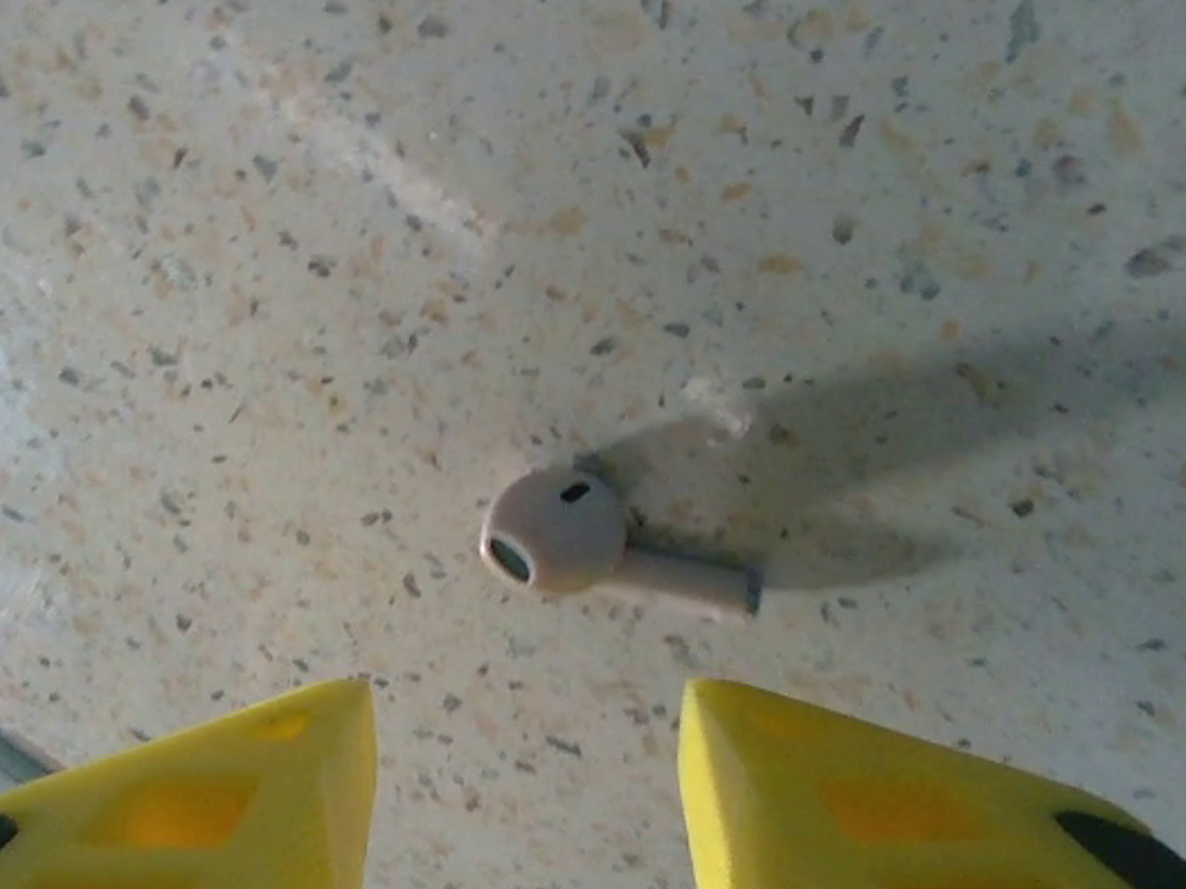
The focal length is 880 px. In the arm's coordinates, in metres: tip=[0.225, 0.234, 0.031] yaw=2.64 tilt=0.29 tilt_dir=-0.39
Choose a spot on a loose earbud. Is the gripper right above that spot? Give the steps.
Loose earbud: at (565, 532)
Where the gripper would land: (577, 579)
Offset right in the picture ≈ 0.001 m
Offset up in the picture ≈ 0.014 m
Picture right, in the arm's axes = (cos(yaw), sin(yaw)) = (cos(2.64), sin(2.64)) = (-0.877, 0.481)
Picture up, in the arm's axes = (-sin(yaw), cos(yaw)) = (-0.481, -0.877)
Move = offset right · picture right + offset up · picture up = 0.001 · (-0.877, 0.481) + 0.014 · (-0.481, -0.877) = (-0.008, -0.012) m
Goal = tip + move = (0.225, 0.234) + (-0.008, -0.012) = (0.217, 0.222) m
Distance to move = √((-0.008)² + (-0.012)²) = 0.014 m
Lined up (within 0.02 m)? 0.014 < 0.02, so yes
